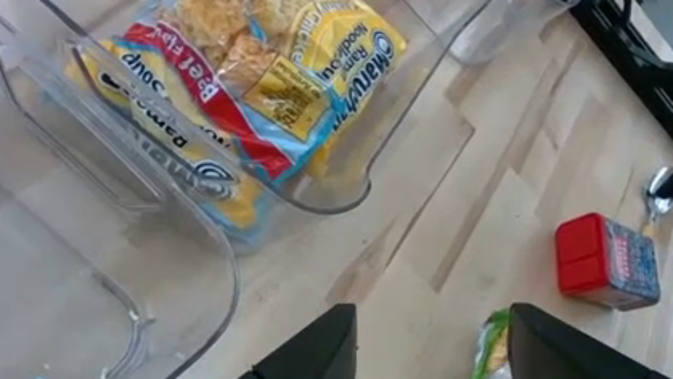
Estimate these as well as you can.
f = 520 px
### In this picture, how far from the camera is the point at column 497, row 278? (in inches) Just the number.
15.6

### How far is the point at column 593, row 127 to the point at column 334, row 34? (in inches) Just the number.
14.0

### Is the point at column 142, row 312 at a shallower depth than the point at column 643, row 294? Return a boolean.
true

